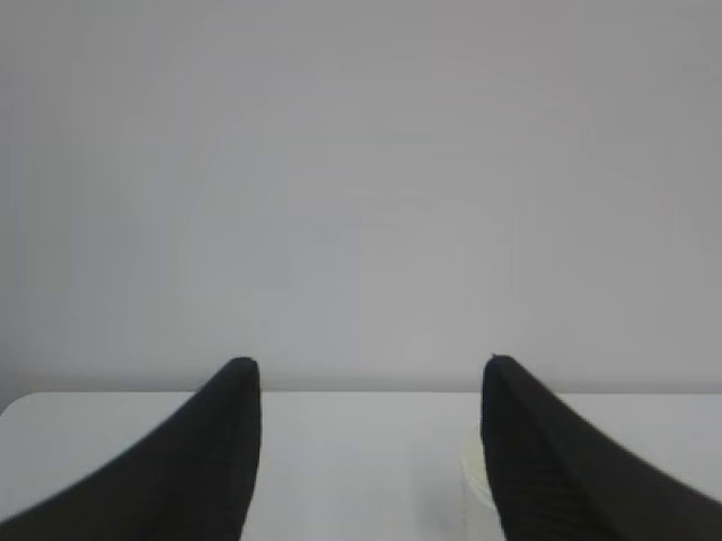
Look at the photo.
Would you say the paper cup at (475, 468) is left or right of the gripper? That's right.
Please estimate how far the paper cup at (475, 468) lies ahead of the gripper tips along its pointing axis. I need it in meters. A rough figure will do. Around 0.23m to go.
